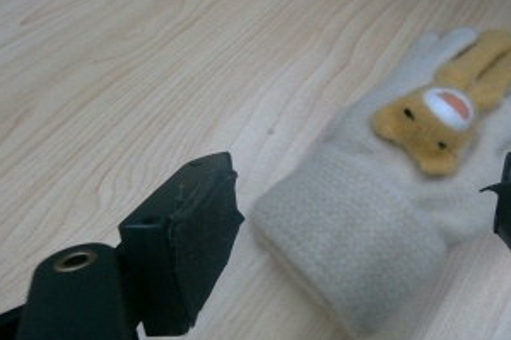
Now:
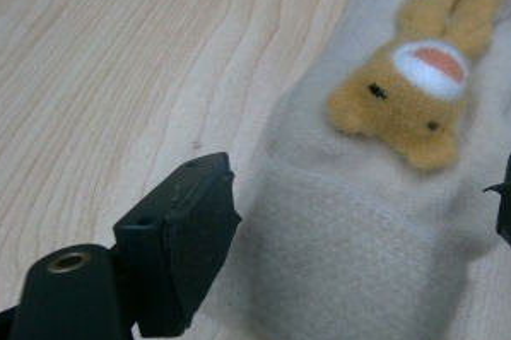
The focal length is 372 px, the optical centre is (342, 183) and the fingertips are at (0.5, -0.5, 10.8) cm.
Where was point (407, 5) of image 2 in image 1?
[445, 66]
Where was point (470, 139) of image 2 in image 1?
[468, 163]
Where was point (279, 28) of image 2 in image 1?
[349, 63]
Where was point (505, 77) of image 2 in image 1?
[503, 128]
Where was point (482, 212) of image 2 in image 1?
[464, 213]
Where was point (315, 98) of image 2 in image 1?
[367, 111]
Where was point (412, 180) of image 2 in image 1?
[419, 179]
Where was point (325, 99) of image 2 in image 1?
[373, 113]
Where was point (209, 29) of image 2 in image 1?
[298, 54]
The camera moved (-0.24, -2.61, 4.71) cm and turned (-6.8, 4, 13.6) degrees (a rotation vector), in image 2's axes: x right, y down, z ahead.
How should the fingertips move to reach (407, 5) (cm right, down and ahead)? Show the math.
Same point in image 1: (445, 66)
Lens distortion: small
Corrected for the turn = (445, 66) rotated by (6.8, -4, -13.6) degrees = (386, -1)
Shift in x = 386 - 407 = -21 px
Pixels from centre = 386 - 342 = 44 px
Depth = (focal length * move right - pixels from centre * move ahead) / shift = (372 * (-0.24) - 44 * 4.71) / (-21) = (-89.28 - 207.24) / (-21) = -296.52 / (-21) = 14.1 cm
Right of the camera = (x - centre x) * depth / focal length = (407 - 342) * 14.1 / 372 = 2.5 cm
Down from the camera = (y - centre y) * depth / focal length = (5 - 183) * 14.1 / 372 = -6.7 cm
From the fingertips = (right, down, depth) - fingertips = (2.5, -6.7, 14.1) - (0.5, -0.5, 10.8) = (2.0, -6.2, 3.3) cm
If I closed now, would that point be between the fingertips? no
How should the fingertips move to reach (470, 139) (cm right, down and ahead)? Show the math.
Same point in image 1: (468, 163)
Lens distortion: small
Corrected for the turn = (468, 163) rotated by (6.8, -4, -13.6) degrees = (428, 93)
Shift in y = 93 - 139 = -46 px
Pixels from centre = 93 - 183 = -90 px
Depth = (focal length * move down - pixels from centre * move ahead) / shift = (372 * (-2.61) - (-90) * 4.71) / (-46) = (-970.92 - (-423.9)) / (-46) = -547.02 / (-46) = 11.9 cm
Right of the camera = (x - centre x) * depth / focal length = (470 - 342) * 11.9 / 372 = 4.1 cm
Down from the camera = (y - centre y) * depth / focal length = (139 - 183) * 11.9 / 372 = -1.4 cm
From the fingertips = (right, down, depth) - fingertips = (4.1, -1.4, 11.9) - (0.5, -0.5, 10.8) = (3.6, -0.9, 1.1) cm
If I closed now, would that point be between the fingertips? maybe
